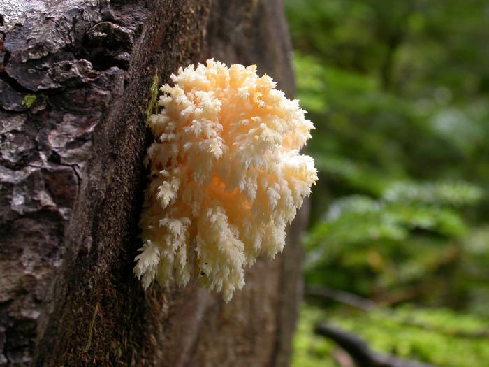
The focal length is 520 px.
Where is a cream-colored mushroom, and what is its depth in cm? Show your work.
Position in the image: (222, 177)
Endpoints: (184, 284), (251, 66)
Size in the image = sqrt((251 - 184)**2 + (284 - 66)**2) = 228 px
Physical size ~ 14.0 cm
Depth = focal length * physical size / size in the image = 520 * 14.0 / 228 = 31.9 cm
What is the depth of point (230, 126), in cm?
32.3
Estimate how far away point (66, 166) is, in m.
0.283
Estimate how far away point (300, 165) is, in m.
0.323
